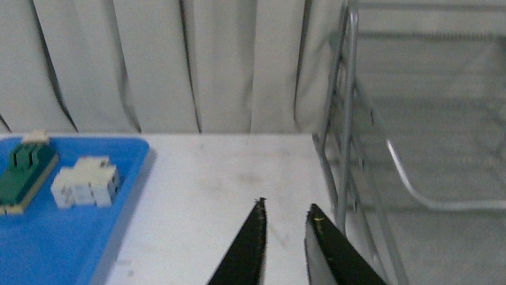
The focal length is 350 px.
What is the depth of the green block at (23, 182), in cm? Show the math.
Physical size ~ 5.4 cm
Endpoints: (5, 170), (37, 191)
Size in the image = sqrt((37 - 5)**2 + (191 - 170)**2) = 38 px
Distance = focal length * physical size / size in the image = 350 * 5.4 / 38 = 49.7 cm
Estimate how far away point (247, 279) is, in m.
0.069
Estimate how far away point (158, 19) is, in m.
0.507
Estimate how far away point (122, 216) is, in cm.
46.8
